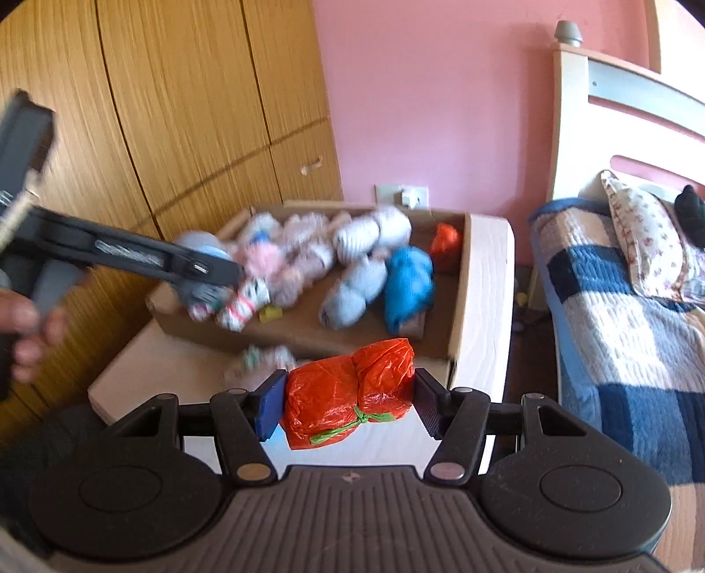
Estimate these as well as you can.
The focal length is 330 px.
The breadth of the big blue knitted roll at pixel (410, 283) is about 4.5cm.
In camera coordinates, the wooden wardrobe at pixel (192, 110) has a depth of 44.7cm.
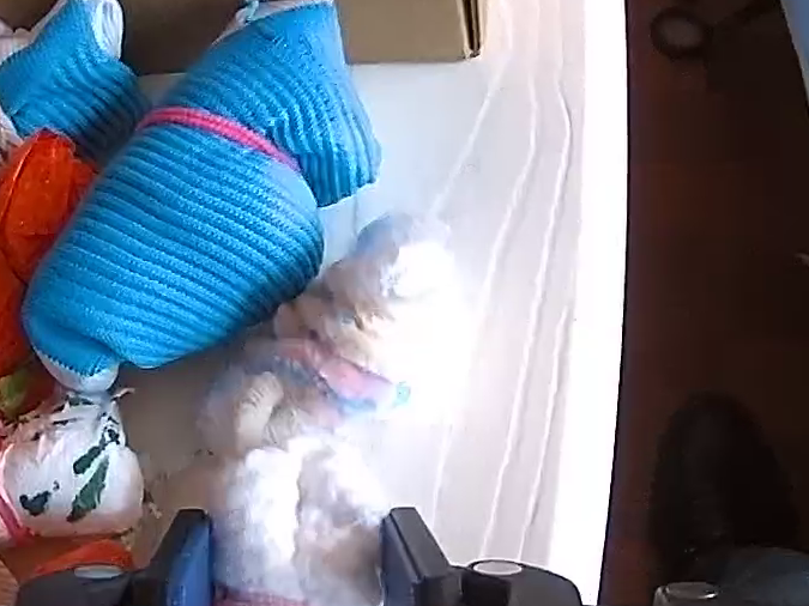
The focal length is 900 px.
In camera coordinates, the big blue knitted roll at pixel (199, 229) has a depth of 17.0cm.
